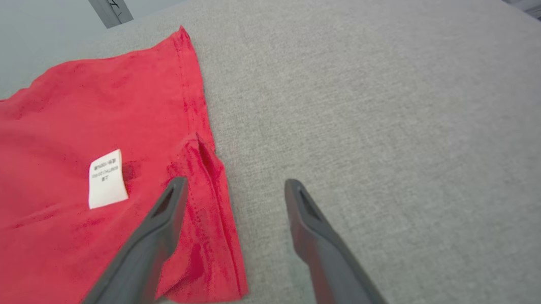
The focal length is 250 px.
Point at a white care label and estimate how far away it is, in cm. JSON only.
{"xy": [107, 192], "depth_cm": 15.1}
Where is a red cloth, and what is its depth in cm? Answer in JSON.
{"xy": [17, 248], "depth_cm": 15.1}
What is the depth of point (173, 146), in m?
0.170
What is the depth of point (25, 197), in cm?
17.6
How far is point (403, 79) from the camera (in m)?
0.167
